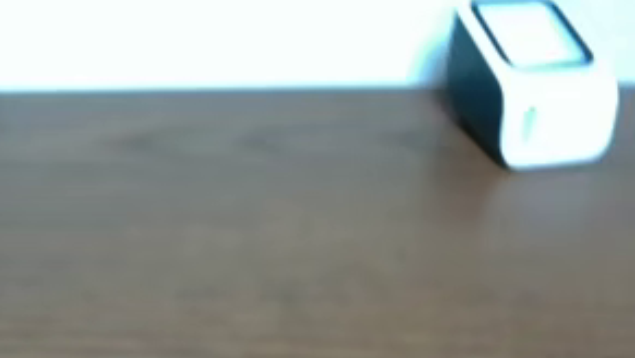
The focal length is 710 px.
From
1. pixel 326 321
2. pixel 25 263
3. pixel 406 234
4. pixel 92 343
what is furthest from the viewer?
pixel 406 234

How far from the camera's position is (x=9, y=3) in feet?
1.827

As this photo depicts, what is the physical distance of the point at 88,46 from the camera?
0.580 meters

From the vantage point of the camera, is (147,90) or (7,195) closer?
(7,195)

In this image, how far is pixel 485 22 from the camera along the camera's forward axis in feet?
1.732

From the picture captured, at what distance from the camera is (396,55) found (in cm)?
62.2

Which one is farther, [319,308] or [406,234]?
[406,234]

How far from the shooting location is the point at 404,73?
631mm

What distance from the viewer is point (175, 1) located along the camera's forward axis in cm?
57.3

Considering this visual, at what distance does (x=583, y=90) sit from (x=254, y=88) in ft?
0.861

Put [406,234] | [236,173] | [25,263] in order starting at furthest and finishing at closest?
[236,173] → [406,234] → [25,263]

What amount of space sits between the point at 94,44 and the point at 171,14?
0.222 feet

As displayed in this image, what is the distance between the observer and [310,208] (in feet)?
1.485

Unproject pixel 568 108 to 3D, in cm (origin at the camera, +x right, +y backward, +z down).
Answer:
(16.7, -49.3, -4.6)

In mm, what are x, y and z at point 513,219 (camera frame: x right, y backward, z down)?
(123, -456, 27)

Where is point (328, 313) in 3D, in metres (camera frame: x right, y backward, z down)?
(0.005, -0.364, 0.070)

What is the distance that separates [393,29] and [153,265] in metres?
0.318

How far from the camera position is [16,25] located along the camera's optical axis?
0.565 meters

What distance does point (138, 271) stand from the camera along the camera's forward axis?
384 millimetres

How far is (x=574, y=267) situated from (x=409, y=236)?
0.096 metres

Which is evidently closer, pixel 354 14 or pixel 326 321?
pixel 326 321

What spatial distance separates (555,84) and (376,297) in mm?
210

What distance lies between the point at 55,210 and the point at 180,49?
0.209 m
